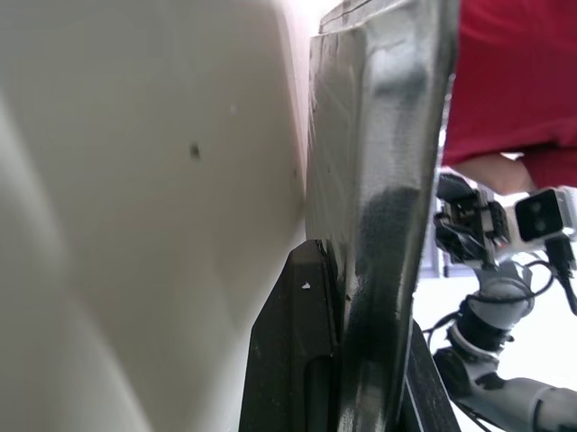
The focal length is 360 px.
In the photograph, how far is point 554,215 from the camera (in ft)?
1.07

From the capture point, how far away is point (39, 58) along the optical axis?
0.06 metres

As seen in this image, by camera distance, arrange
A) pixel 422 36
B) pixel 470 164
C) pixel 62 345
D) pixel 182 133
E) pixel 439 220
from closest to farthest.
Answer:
pixel 422 36 → pixel 62 345 → pixel 182 133 → pixel 439 220 → pixel 470 164

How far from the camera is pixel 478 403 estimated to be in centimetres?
39.4

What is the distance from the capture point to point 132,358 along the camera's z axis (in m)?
0.08

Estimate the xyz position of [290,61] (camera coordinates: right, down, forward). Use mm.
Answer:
(2, -98, 221)

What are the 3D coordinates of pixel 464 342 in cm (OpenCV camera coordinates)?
(20.8, 14.7, 41.4)

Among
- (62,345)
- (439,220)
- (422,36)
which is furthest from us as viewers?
(439,220)

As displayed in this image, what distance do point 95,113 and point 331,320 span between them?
63 mm

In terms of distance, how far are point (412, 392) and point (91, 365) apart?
0.204ft

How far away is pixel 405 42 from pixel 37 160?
6.2cm

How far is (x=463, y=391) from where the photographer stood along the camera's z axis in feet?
1.33

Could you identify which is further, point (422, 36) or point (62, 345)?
point (62, 345)

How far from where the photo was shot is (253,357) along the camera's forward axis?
0.206ft

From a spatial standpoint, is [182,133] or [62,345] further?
[182,133]

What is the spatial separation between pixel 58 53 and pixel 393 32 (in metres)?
0.06

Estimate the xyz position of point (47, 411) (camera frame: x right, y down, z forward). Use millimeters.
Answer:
(-42, 34, 62)

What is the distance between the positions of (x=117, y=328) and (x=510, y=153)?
35.61 inches

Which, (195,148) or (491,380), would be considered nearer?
(195,148)

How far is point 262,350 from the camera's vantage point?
6.4cm

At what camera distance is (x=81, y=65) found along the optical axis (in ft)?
0.23

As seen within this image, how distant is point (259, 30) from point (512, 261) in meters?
0.34

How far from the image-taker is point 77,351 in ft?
0.22
